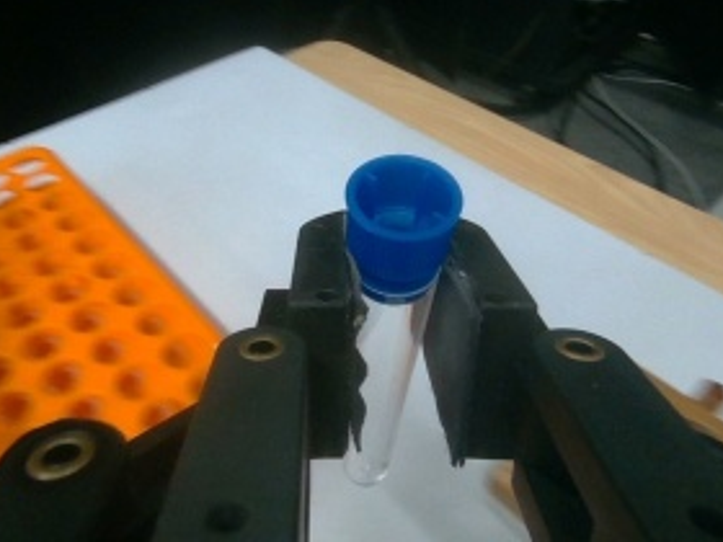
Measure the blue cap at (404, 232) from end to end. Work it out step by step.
Real size ≈ 1.9 cm
Opposite edges: (404, 156), (404, 298)
Apparent size = 298 - 156 = 142 px
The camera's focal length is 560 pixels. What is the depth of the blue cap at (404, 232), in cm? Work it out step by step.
Distance from the camera = focal length · real size / apparent size = 560 · 1.9 / 142 = 7.5 cm
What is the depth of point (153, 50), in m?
1.192
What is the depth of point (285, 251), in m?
0.354
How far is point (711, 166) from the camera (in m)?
1.468
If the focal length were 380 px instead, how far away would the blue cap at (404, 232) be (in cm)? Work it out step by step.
Distance from the camera = focal length · real size / apparent size = 380 · 1.9 / 142 = 5.1 cm
